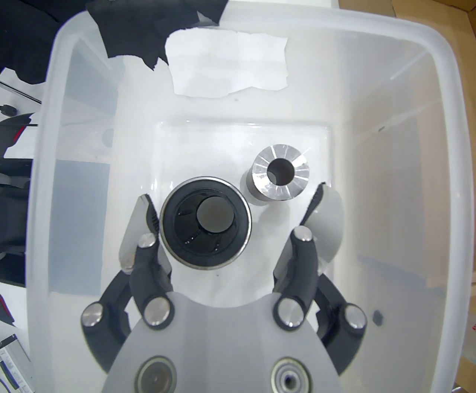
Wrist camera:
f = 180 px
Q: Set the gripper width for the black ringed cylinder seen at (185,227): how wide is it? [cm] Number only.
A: 5.0
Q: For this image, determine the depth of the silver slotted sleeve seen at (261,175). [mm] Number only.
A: 119
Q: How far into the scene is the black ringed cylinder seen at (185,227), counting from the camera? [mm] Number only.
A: 105
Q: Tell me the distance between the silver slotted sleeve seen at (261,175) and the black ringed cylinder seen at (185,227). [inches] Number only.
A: 2.3
